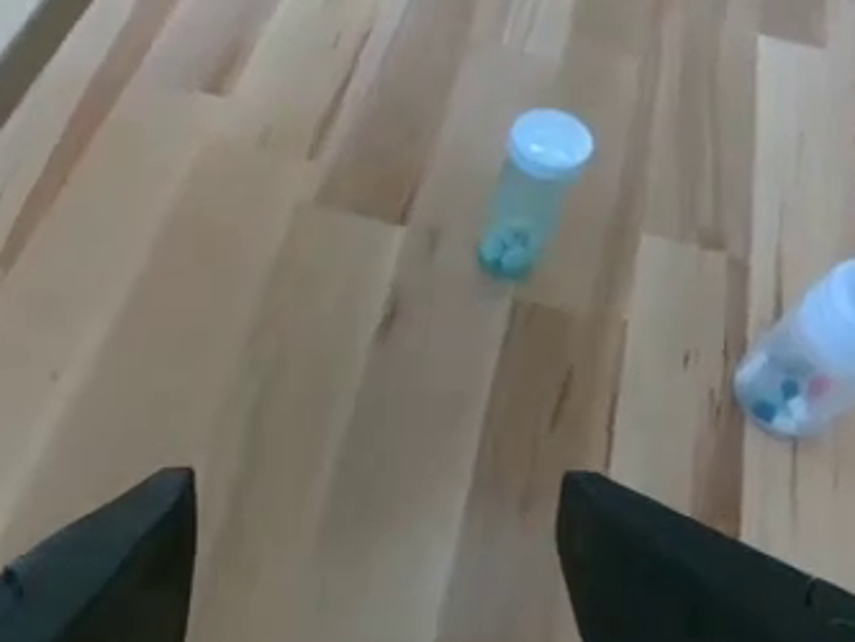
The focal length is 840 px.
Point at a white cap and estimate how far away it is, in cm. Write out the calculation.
Pixel: (550, 139)
Opposite edges: (509, 143), (591, 143)
Apparent size = 591 - 509 = 82 px
True size ≈ 2.7 cm
Depth = focal length · true size / apparent size = 840 · 2.7 / 82 = 27.7 cm
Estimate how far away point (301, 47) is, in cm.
37.5
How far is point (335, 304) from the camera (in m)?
0.304
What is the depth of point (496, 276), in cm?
31.4
